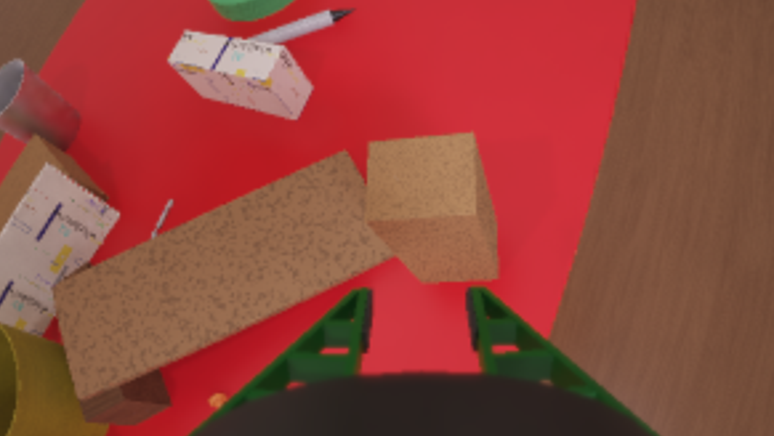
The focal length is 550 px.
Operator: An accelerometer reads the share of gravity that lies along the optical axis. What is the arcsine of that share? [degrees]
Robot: 65°
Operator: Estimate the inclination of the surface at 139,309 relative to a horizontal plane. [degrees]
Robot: 15°
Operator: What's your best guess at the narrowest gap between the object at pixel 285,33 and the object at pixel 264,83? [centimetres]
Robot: 1.0 centimeters
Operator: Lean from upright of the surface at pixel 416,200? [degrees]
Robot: 89°
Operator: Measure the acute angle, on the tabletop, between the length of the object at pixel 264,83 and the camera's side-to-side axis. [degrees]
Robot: 23°
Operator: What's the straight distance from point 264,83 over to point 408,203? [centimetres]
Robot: 17.0 centimeters
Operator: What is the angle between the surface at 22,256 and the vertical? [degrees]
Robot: 22°
